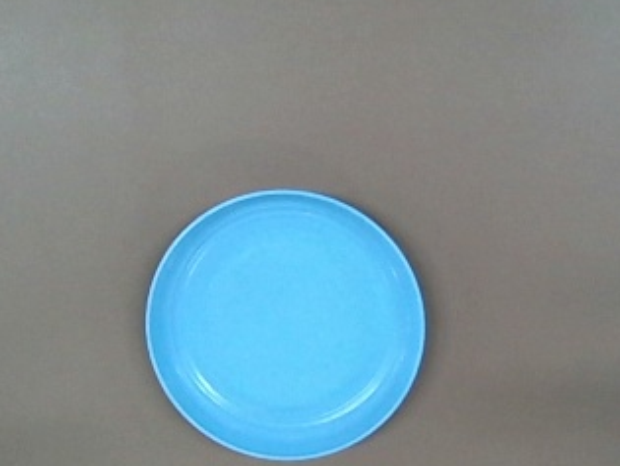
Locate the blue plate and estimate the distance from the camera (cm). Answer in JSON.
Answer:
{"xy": [286, 325], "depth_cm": 56.0}

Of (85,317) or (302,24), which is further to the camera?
(85,317)

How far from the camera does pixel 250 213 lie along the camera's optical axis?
0.547 meters

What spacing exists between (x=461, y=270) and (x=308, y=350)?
12.7cm

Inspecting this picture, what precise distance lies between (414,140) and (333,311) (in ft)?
0.447

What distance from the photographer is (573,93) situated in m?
0.533

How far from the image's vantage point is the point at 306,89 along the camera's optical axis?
543mm

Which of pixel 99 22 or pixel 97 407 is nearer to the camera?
pixel 99 22

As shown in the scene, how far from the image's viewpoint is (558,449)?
0.566m

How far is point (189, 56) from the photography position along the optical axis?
0.544 meters

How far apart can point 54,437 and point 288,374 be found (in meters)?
0.190

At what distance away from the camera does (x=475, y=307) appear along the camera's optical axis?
556mm

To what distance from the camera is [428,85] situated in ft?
1.765

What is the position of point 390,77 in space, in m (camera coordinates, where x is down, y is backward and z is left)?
(-0.108, -0.539, -0.057)

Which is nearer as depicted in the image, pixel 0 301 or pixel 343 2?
pixel 343 2

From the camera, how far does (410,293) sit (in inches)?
21.31

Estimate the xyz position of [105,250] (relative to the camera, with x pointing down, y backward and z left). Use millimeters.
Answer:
(13, -564, 150)

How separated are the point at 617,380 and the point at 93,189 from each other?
0.412m
